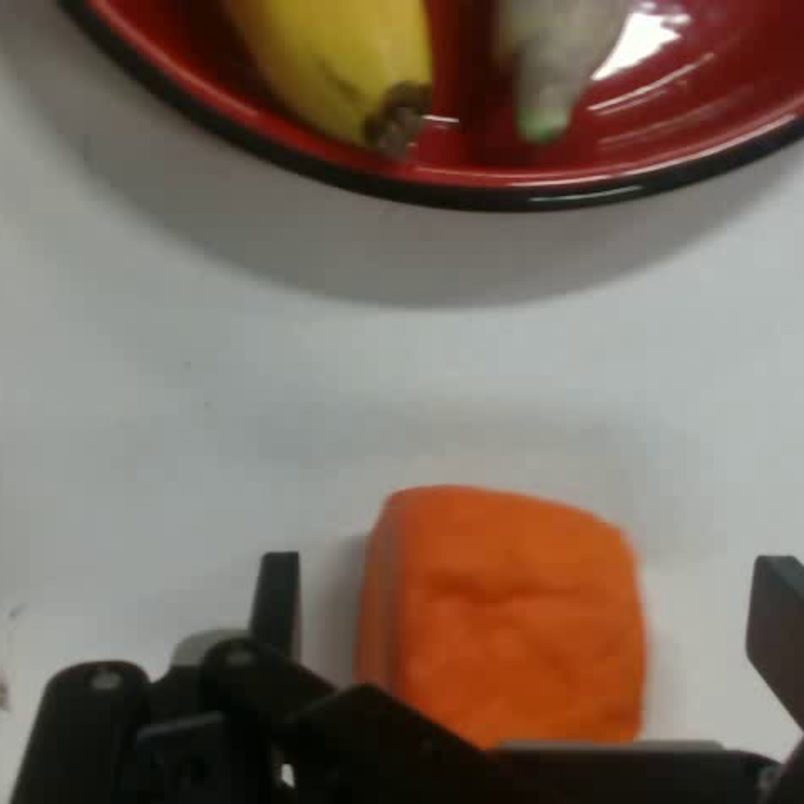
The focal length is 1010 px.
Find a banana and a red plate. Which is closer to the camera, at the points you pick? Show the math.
Banana: at (349, 62), depth ~ 19.2 cm
Red plate: at (711, 84), depth ~ 23.8 cm
Compare the depths: 19.2 < 23.8
Closer: banana
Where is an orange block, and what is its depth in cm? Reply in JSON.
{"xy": [503, 627], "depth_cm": 17.7}
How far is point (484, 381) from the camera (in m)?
0.240
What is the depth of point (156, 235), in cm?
24.0
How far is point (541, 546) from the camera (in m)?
0.184
